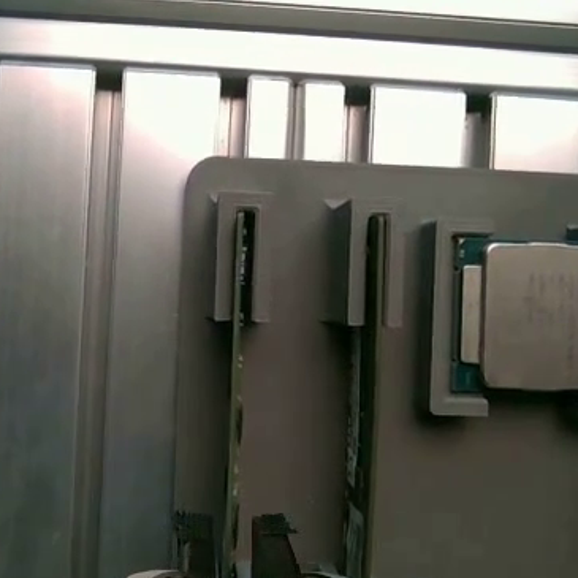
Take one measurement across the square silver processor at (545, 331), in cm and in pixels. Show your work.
Real span ≈ 4.3 cm
Endpoints: (544, 390), (547, 245)
Apparent span = sqrt((547 - 544)^2 + (390 - 245)^2) = 145 px
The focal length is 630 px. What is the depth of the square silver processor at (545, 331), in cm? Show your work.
Distance from the camera = focal length * real span / apparent span = 630 * 4.3 / 145 = 18.7 cm
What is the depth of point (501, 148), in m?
0.204
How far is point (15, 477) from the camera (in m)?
0.194
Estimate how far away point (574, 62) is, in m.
0.207
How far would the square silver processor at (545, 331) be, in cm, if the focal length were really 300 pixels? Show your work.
Distance from the camera = focal length * real span / apparent span = 300 * 4.3 / 145 = 8.9 cm
